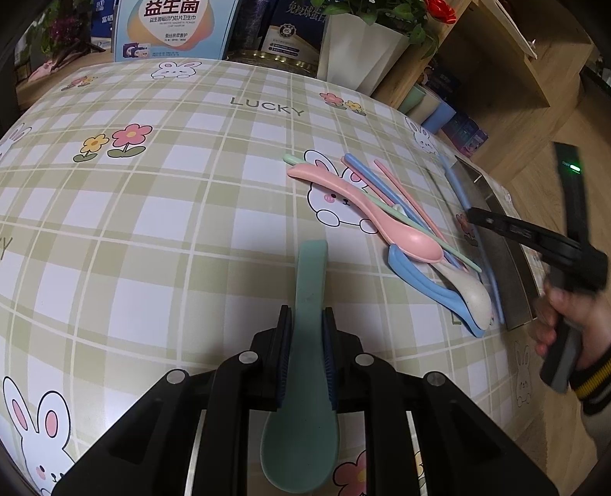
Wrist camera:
Along the camera's viewing axis, the white plant pot seen at (360, 53) is 31.4 cm out.
As for the surface at (187, 320) and the surface at (211, 114), the farther away is the surface at (211, 114).
In this image, the depth of the surface at (252, 414) is roughly 9.6 cm.
In this image, the depth of the surface at (139, 94) is roughly 19.2 cm.
In camera coordinates, the surface at (345, 206) has a depth of 19.7 cm.
From the camera's viewpoint, the farther of the green spoon seen at (306, 343) and the surface at (218, 147) is the surface at (218, 147).
